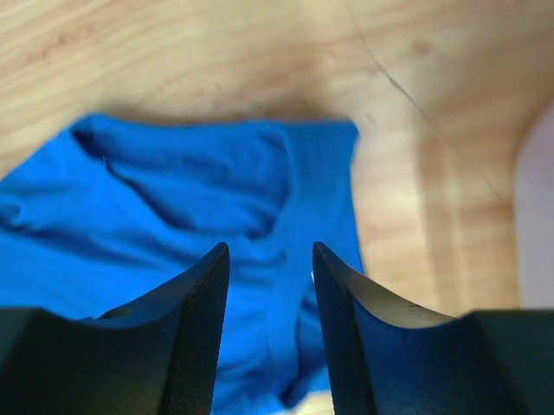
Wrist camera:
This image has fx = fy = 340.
> The bright blue garment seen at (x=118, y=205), relative to the gripper: left side or right side?
left
> Where along the depth axis is the bright blue garment, counting from the camera? No need to be exact.
25 cm
> How far to the left or right of where the gripper is pointing is the thin scratch? No need to be exact.
7 cm to the right
> How far ahead, along the approach direction, is the thin scratch from the gripper fingers? No need to be exact.
11 cm
